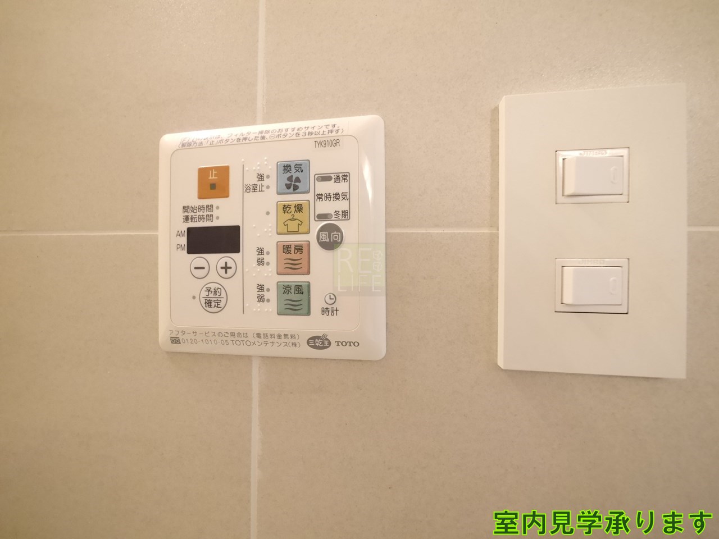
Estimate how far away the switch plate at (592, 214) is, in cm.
12.5
